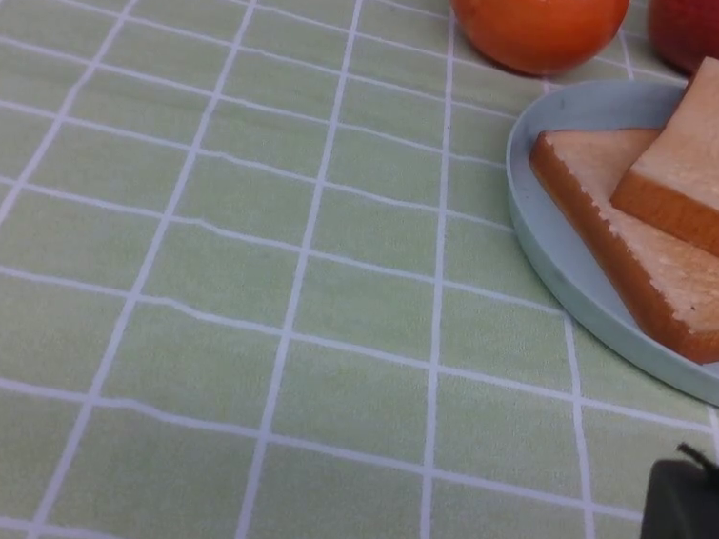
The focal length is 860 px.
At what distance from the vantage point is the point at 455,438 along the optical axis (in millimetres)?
254

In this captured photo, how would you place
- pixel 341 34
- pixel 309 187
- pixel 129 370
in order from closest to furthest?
1. pixel 129 370
2. pixel 309 187
3. pixel 341 34

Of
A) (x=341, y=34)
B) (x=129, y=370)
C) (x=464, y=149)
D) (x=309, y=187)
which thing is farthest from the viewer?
(x=341, y=34)

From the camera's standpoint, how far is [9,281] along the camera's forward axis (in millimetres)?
258

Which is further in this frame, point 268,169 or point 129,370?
point 268,169

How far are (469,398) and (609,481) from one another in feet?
0.157

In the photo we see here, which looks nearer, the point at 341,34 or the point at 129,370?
the point at 129,370

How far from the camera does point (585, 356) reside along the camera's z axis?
0.291 meters

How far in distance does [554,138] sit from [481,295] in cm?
8.9

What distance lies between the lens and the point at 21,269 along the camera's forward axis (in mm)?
263

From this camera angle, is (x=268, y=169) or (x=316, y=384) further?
(x=268, y=169)

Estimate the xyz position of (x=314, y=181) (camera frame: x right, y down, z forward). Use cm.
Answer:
(-1.7, -3.3, 32.5)

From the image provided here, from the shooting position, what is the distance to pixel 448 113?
1.245 feet

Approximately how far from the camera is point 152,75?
13.77 inches

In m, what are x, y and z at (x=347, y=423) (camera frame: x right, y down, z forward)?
(-0.004, 0.045, 0.249)

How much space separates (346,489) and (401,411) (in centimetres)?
3.4

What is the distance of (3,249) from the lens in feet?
0.875

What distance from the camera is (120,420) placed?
233 mm

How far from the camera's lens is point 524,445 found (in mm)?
258

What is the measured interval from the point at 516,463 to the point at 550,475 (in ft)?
0.035

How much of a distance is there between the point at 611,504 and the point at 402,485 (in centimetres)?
6.4

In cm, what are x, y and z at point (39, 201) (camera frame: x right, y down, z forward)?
(-10.4, -2.2, 28.5)

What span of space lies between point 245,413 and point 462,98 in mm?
205
